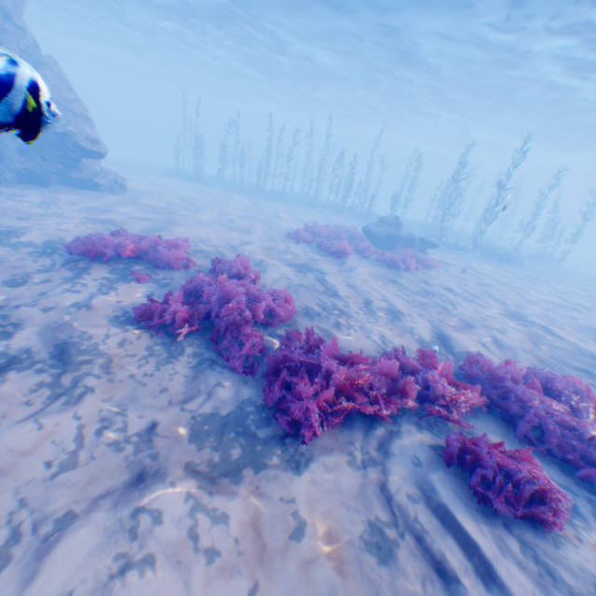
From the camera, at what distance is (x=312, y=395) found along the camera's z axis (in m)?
3.92

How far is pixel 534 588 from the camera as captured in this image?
9.11 feet

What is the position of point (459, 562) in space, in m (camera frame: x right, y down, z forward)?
(1.54, 2.53, 2.85)

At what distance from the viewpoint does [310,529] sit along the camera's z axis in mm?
2852

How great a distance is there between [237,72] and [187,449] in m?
45.4

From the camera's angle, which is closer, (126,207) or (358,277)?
(358,277)

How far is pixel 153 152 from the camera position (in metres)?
78.9

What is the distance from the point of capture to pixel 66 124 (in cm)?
1350

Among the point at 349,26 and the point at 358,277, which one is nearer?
the point at 358,277

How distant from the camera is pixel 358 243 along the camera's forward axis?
15.0 metres

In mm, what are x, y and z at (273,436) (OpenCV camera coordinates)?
(-310, 1738, 3746)

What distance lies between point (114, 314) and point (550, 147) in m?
54.7

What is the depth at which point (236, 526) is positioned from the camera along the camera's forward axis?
275cm

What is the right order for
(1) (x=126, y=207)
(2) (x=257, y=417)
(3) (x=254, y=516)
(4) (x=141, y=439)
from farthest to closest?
(1) (x=126, y=207) > (2) (x=257, y=417) > (4) (x=141, y=439) > (3) (x=254, y=516)

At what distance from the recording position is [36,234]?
27.6 feet

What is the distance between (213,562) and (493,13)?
966 inches

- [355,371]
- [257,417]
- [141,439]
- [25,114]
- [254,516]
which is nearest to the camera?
[25,114]

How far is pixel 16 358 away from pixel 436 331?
8.33 m

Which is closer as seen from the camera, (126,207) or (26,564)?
(26,564)

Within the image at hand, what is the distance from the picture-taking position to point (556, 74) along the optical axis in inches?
816

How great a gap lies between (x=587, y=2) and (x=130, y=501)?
24025 millimetres

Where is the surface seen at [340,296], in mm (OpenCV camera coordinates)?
(1243, -41, 8742)

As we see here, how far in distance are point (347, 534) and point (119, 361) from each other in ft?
12.2
